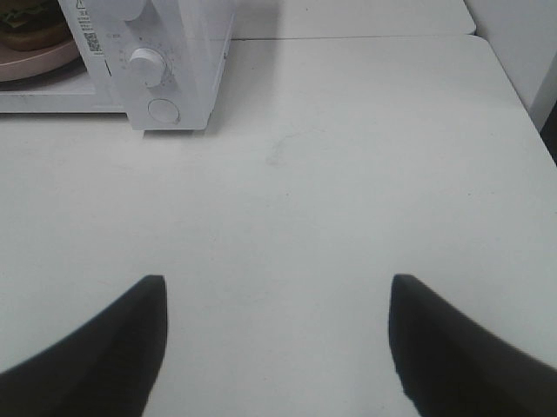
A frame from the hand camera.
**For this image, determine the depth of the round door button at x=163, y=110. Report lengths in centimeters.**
Approximately 51.2 centimeters.

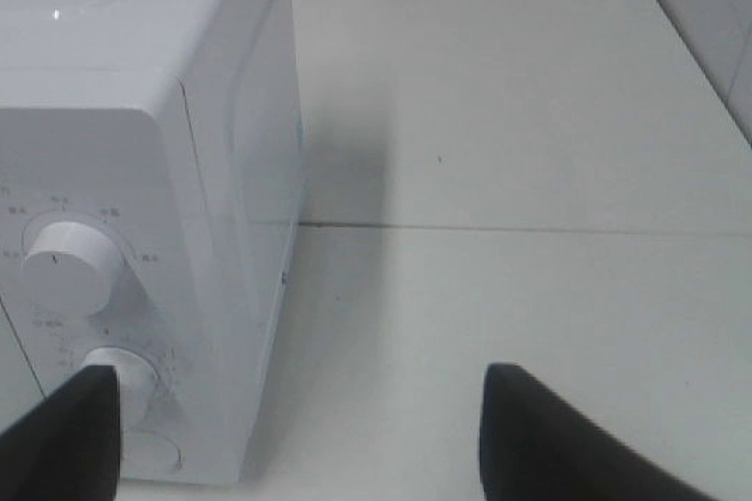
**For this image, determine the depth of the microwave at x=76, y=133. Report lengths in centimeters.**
Approximately 26.2 centimeters.

